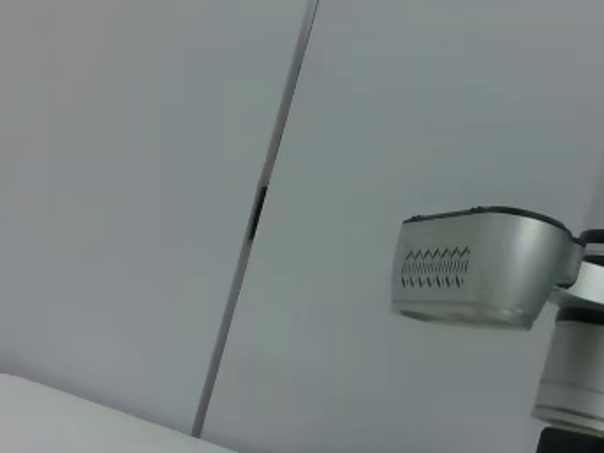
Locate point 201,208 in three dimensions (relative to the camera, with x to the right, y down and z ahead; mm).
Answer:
(-75, -13, 801)

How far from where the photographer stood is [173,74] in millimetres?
797

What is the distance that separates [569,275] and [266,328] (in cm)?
37.7

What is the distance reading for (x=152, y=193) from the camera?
80.8cm

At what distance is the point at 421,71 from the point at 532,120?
8.3 centimetres

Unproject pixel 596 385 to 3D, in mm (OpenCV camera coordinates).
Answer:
(118, 64, 443)

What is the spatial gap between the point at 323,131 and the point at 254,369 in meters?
0.185

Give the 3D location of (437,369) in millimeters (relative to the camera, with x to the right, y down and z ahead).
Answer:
(98, 103, 781)

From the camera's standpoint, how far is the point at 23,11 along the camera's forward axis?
2.675 ft

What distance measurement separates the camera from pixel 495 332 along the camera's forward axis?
2.531 feet

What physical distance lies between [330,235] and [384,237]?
4.0cm

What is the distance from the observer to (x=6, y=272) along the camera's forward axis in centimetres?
83.5

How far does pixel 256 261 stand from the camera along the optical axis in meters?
0.797

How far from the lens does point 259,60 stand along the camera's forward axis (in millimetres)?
785

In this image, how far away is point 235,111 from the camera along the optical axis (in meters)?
0.791

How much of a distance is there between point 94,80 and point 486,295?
458 millimetres

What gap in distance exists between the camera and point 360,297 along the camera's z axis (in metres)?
0.786

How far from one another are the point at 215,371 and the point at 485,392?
19.9 centimetres
